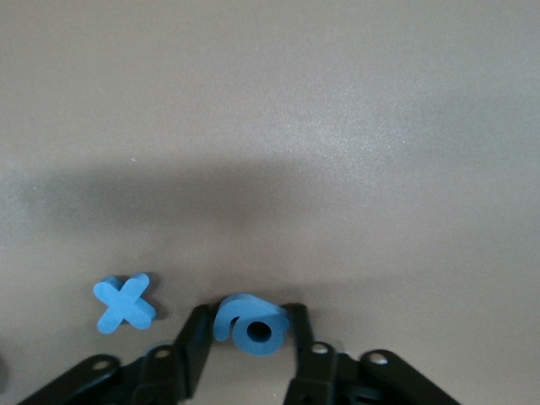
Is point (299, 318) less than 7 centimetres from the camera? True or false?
False.
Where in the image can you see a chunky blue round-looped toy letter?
(250, 324)
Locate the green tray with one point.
Not in frame.
